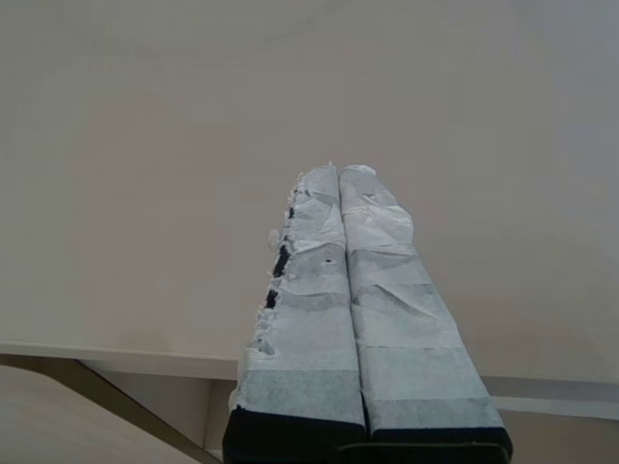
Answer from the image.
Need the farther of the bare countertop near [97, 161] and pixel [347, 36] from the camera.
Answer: pixel [347, 36]
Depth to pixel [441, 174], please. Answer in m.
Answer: about 0.257 metres
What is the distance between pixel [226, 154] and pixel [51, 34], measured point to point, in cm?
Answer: about 14.3 centimetres
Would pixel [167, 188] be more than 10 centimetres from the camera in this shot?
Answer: yes
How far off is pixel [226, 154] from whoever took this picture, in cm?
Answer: about 26.0 centimetres
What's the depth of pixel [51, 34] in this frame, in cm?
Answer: about 30.3 centimetres
